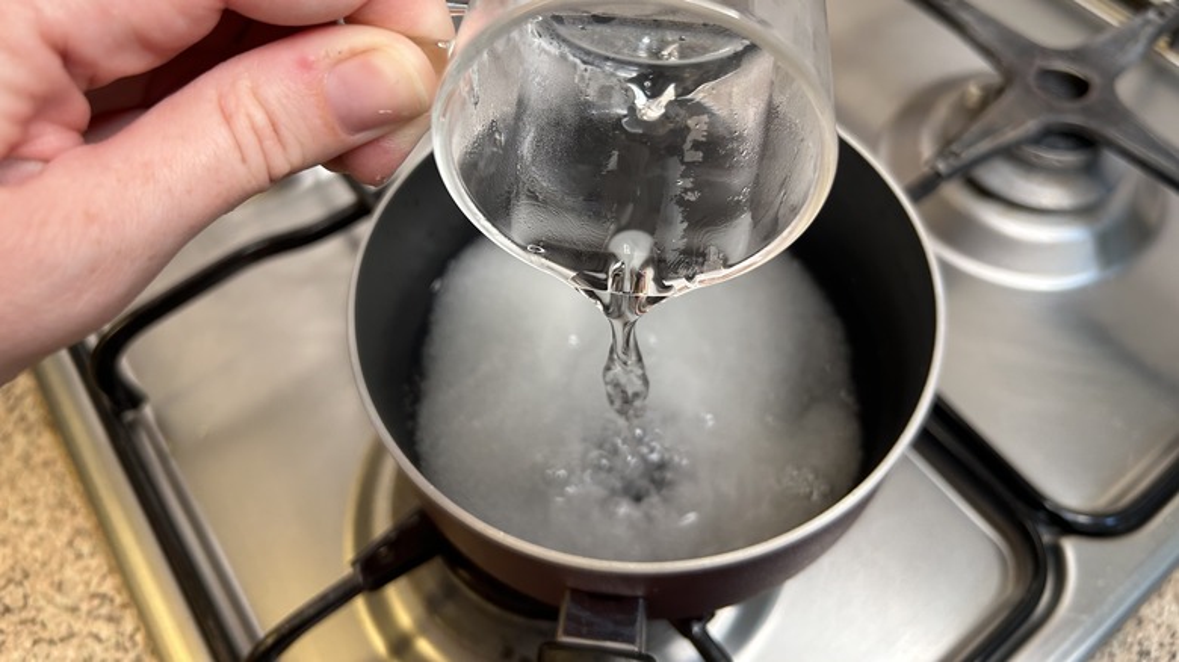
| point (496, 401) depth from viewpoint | 0.500 m. |
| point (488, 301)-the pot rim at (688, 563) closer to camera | The pot rim at (688, 563). |
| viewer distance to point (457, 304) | 0.523 m. |
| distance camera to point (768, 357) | 0.516 m. |
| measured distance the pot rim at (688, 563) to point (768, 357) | 0.149 m. |
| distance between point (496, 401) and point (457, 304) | 0.041 m. |
